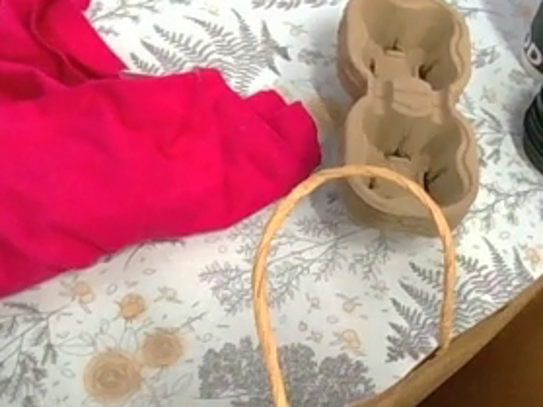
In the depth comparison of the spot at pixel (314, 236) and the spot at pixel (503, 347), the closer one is the spot at pixel (503, 347).
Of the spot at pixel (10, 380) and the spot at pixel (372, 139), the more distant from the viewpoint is the spot at pixel (372, 139).
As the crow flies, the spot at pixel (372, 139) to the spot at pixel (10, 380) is 329 millimeters.
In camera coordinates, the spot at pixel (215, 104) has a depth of 698 millimeters.
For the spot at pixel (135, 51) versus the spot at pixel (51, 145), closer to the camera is the spot at pixel (51, 145).
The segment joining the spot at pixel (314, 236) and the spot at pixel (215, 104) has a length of 134 millimeters.
